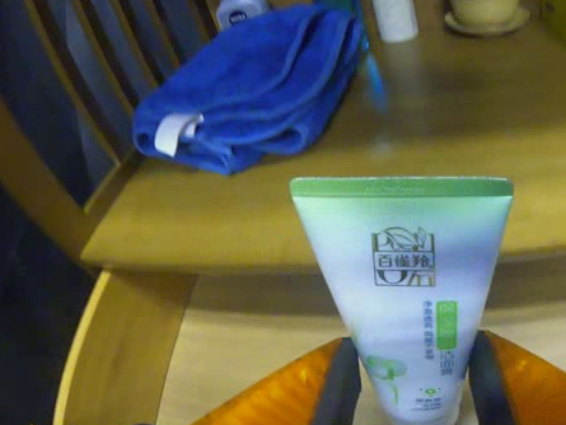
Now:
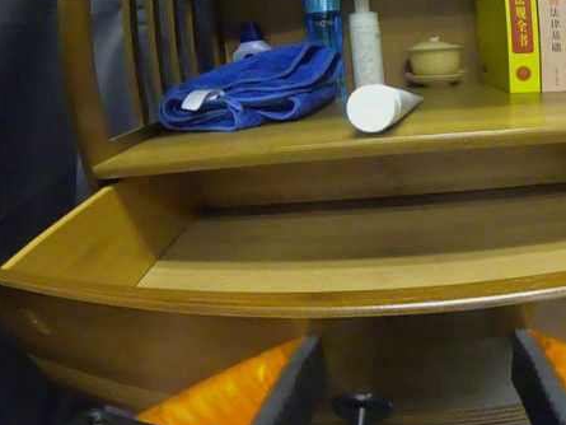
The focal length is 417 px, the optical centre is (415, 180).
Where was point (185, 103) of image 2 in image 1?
[157, 141]
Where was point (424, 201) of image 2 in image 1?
hidden
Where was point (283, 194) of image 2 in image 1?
hidden
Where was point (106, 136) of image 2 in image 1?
[77, 205]
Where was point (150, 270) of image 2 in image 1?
[182, 326]
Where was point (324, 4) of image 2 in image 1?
out of view
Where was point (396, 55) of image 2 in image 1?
out of view
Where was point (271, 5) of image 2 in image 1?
out of view
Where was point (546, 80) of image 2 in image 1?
out of view
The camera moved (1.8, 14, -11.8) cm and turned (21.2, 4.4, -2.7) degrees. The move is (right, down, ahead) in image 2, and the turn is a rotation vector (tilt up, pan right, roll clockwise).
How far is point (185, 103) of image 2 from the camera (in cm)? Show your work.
Match in image 1: (157, 141)
Lens distortion: too large to triangulate
Estimated depth ≈ 36.2 cm
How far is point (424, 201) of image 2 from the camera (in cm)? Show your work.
Match in image 1: hidden, so can't triangulate
Estimated depth ≈ 45.8 cm
